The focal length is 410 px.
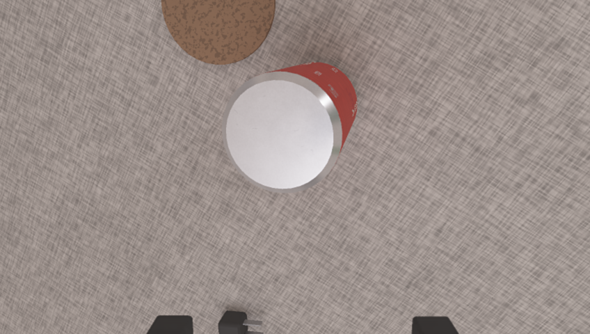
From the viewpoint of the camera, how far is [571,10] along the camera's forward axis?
0.902 feet

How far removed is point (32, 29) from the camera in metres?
0.36

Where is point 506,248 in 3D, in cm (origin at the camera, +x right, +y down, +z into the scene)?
(17.0, 6.6, 33.0)

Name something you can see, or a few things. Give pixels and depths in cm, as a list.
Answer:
- plug [236, 323]: 38.2 cm
- coaster [219, 27]: 32.4 cm
- can [289, 125]: 21.2 cm

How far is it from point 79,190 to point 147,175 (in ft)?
0.26

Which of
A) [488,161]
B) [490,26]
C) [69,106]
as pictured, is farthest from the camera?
[69,106]

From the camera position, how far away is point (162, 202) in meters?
0.39

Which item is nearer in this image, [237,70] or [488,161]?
[488,161]

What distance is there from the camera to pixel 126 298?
1.407 feet

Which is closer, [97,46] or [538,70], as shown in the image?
[538,70]

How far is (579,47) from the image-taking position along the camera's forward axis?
280 millimetres

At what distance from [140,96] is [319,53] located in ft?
0.53

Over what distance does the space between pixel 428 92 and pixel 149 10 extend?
23.3 cm

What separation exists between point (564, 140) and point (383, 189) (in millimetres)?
135

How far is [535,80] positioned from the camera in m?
0.29

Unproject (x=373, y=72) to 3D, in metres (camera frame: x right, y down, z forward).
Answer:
(0.060, -0.072, 0.313)

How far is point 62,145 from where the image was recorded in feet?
1.29

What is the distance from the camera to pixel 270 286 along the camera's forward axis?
15.24 inches
